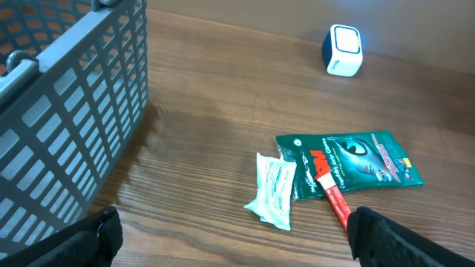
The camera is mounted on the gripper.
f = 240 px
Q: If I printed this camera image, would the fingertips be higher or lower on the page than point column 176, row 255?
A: higher
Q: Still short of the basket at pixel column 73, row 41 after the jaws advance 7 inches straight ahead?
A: no
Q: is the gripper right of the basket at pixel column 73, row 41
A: yes
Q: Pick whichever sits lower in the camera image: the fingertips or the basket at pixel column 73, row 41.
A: the fingertips
